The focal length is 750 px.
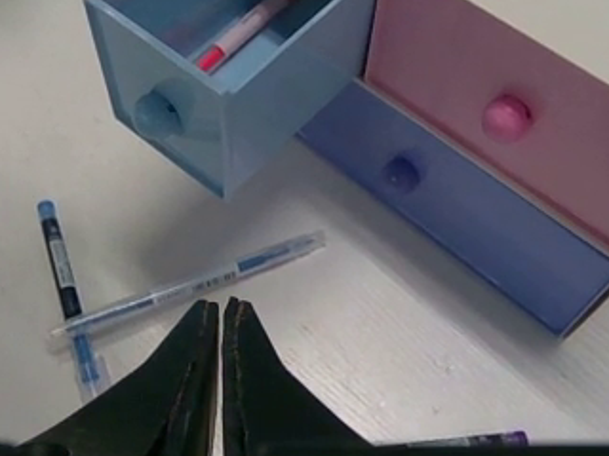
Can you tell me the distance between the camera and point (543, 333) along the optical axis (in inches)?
15.52

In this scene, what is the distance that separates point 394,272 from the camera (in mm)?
407

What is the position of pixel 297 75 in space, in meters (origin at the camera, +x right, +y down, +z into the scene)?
(-0.003, -0.063, 0.306)

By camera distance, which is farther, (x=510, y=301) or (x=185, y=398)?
(x=510, y=301)

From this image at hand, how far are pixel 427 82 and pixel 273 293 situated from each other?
0.14 metres

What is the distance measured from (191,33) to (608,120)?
0.19 metres

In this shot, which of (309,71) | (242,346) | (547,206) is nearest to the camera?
(242,346)

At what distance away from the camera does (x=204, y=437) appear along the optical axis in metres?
0.08

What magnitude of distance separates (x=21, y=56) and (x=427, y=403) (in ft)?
1.08

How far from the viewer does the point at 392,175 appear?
1.277 ft

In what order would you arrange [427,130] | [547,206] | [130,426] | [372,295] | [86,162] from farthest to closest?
[86,162]
[372,295]
[427,130]
[547,206]
[130,426]

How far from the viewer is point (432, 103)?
34.7cm

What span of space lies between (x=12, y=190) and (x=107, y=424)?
368 mm

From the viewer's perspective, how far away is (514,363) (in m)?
0.38

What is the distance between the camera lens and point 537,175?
32.9cm

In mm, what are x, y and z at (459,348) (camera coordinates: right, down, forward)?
(79, 62, 386)

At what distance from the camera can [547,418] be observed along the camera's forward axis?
370 mm

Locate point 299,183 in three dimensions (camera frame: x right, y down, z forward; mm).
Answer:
(-3, -26, 433)

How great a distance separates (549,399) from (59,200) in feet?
0.92

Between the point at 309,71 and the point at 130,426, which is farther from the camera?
the point at 309,71

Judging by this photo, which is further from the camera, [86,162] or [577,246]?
[86,162]

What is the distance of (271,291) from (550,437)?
0.509 feet

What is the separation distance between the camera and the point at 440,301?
399 millimetres
